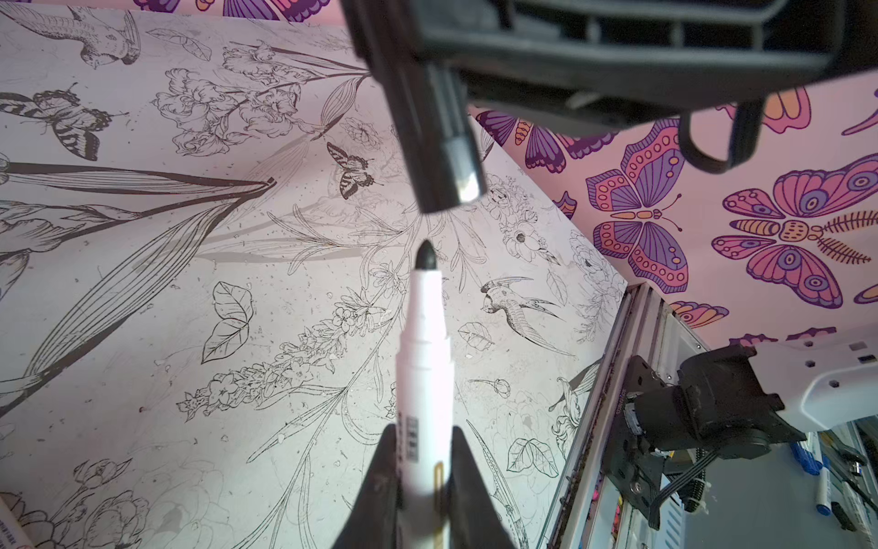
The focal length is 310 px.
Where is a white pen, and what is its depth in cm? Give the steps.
Position in the image: (425, 367)
Edge pixels: (396, 394), (452, 394)
Apparent span = 452 - 396 = 56 px
Actual span ≈ 1.3 cm
Depth = focal length × actual span / apparent span = 310 × 1.3 / 56 = 7.2 cm
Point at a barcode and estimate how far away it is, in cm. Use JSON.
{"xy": [409, 420], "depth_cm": 6.7}
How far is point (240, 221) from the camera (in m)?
0.303
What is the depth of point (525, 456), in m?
0.316
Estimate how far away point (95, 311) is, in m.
0.220
